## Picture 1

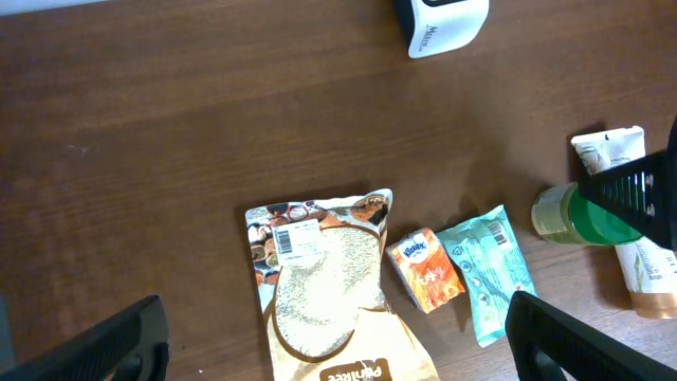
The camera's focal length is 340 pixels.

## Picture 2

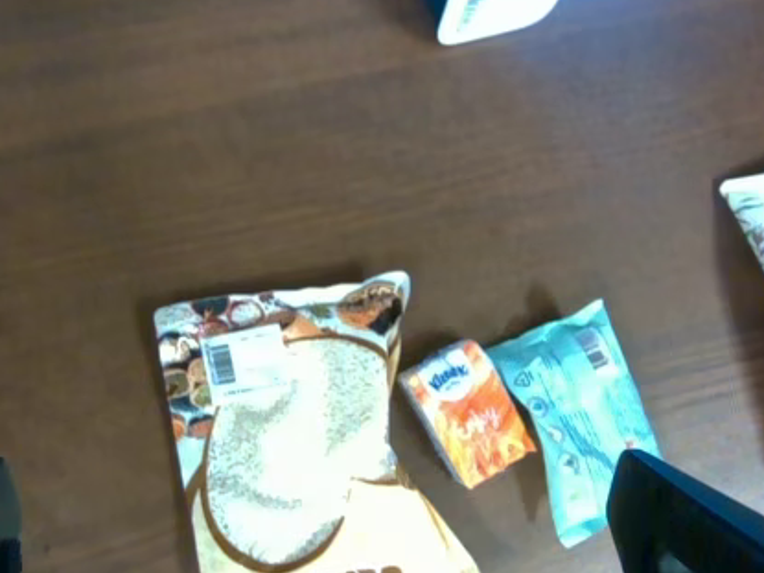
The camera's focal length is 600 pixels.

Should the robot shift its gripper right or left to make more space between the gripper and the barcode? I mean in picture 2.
right
